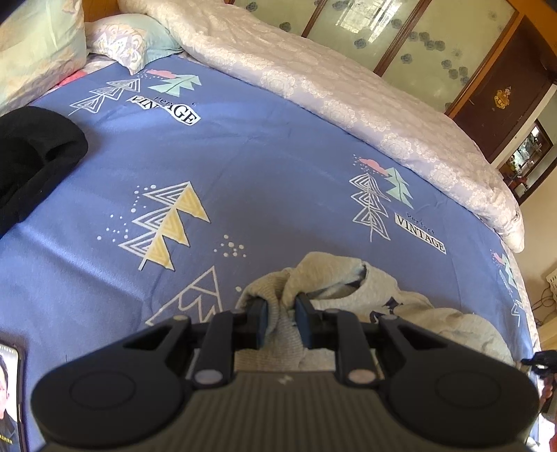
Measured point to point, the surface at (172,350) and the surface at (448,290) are 53 cm apart.
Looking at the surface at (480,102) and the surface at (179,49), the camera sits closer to the surface at (179,49).
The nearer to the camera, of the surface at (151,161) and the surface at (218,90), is the surface at (151,161).
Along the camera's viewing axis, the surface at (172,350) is 7 cm out.
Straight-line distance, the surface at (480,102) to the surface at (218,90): 248 cm.
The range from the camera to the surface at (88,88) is 35 cm.
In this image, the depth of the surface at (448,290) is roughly 44 cm.
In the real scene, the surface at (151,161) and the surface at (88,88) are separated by 30 cm, point to point.
